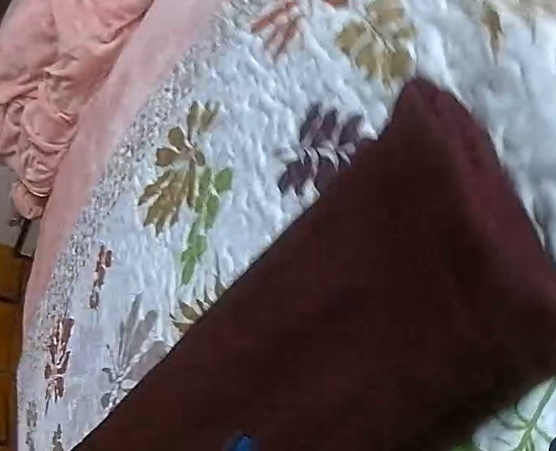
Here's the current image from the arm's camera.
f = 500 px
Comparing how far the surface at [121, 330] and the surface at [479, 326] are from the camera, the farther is the surface at [121, 330].
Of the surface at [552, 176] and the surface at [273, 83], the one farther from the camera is the surface at [273, 83].
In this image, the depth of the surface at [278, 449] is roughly 8 in.
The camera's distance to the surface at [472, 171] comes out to 6 in.
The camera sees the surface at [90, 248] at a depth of 25 in.
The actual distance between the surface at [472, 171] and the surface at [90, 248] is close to 23 in.
